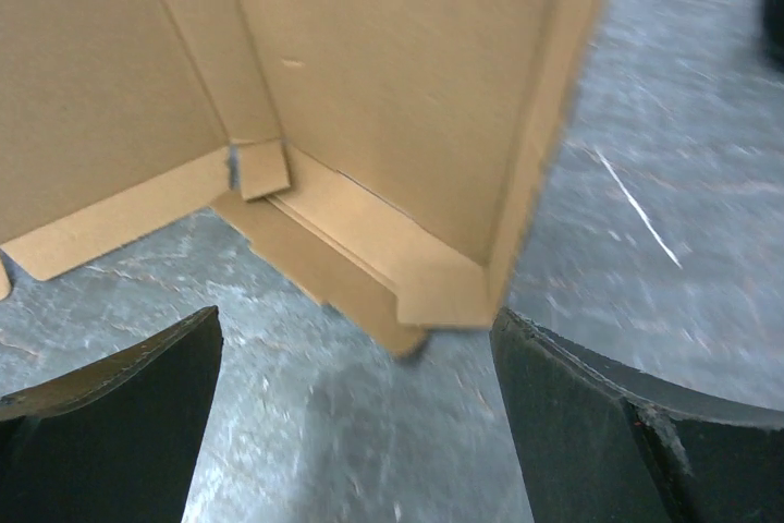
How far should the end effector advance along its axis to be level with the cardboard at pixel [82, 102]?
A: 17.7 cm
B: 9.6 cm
B

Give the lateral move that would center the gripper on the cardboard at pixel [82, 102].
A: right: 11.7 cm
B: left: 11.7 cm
B

